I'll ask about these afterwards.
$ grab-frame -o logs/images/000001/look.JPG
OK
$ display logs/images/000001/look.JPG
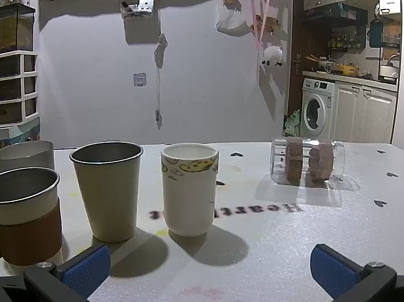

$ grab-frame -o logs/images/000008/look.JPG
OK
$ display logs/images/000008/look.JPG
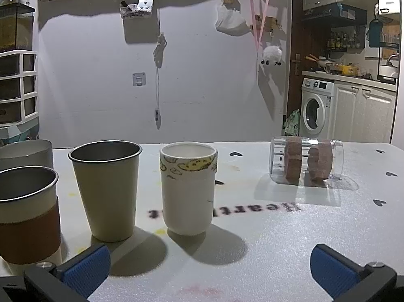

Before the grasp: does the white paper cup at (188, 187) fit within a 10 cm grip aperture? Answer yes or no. yes
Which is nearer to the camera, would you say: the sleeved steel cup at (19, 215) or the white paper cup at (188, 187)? the sleeved steel cup
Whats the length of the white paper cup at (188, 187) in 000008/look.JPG 10.8 cm
